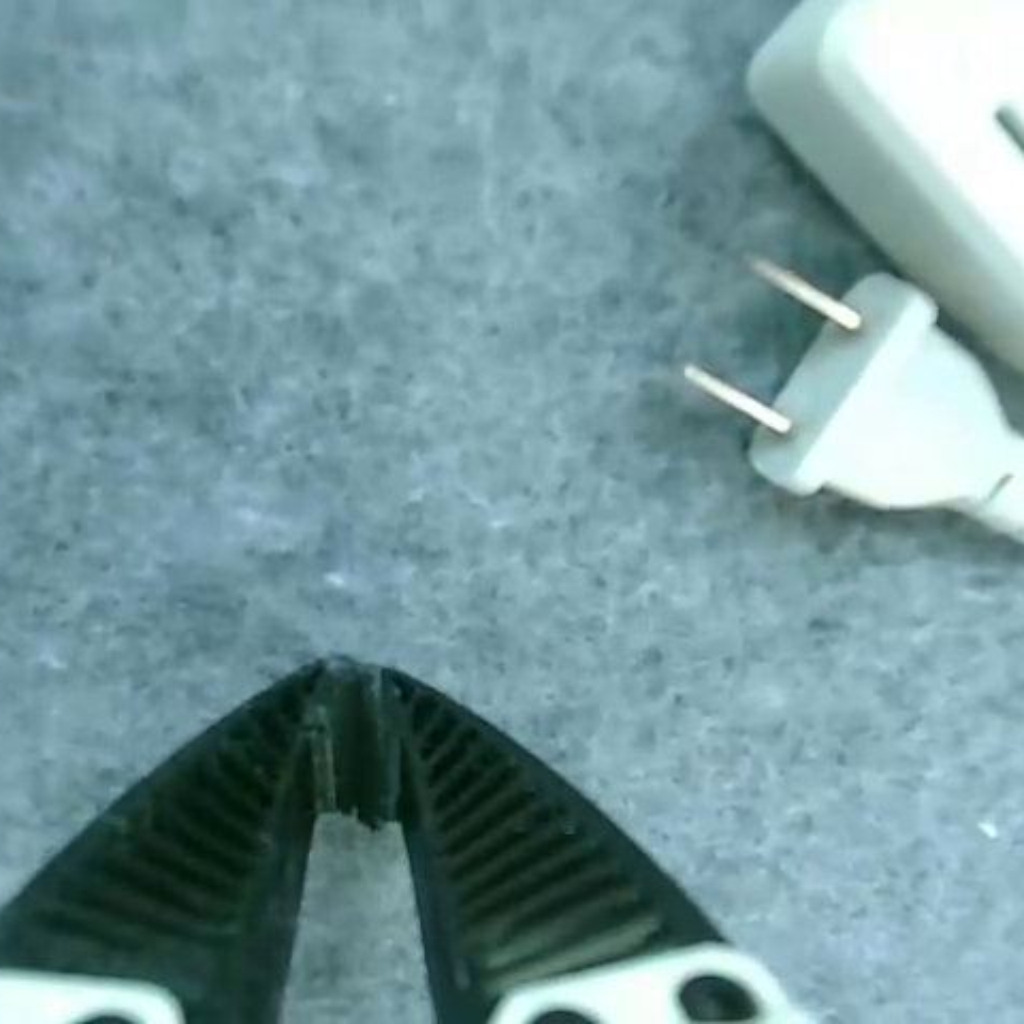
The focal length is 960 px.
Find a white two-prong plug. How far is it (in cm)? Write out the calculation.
Position in the image: (888, 421)
Edge pixels: (877, 506), (927, 297)
Apparent span = sqrt((927 - 877)^2 + (506 - 297)^2) = 215 px
Actual span ≈ 2.3 cm
Depth = focal length * actual span / apparent span = 960 * 2.3 / 215 = 10.3 cm
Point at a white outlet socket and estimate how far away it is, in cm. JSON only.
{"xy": [939, 116], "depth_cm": 8.5}
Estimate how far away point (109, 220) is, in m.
0.105
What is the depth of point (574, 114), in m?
0.104
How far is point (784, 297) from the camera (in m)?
0.110
